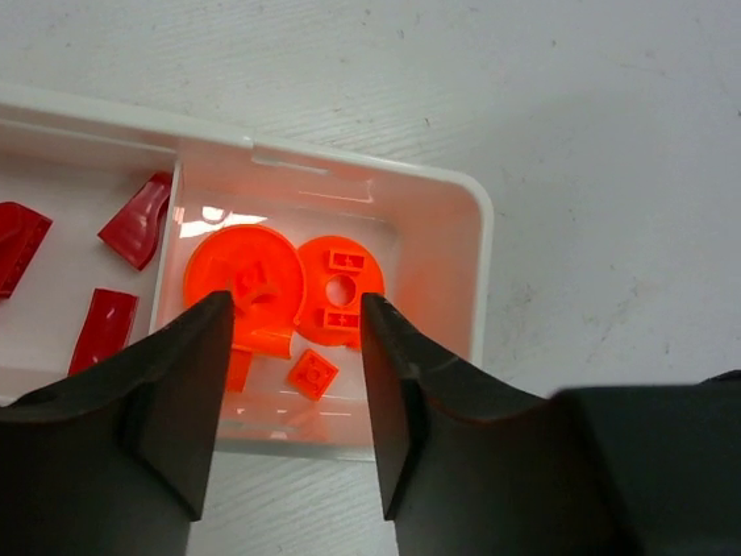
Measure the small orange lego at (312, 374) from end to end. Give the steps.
Physical size ≈ 1.6 cm
Edges: (301, 391), (323, 358)
Size in pixels = √((323 − 301)² + (391 − 358)²) = 40 px
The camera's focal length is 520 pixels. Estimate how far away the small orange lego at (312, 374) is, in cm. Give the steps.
Distance = focal length × physical size / size in pixels = 520 × 1.6 / 40 = 20.8 cm
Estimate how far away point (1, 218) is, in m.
0.170
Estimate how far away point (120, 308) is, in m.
0.192
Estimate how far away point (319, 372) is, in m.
0.216
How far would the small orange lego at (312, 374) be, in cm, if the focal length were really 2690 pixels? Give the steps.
Distance = focal length × physical size / size in pixels = 2690 × 1.6 / 40 = 107.6 cm
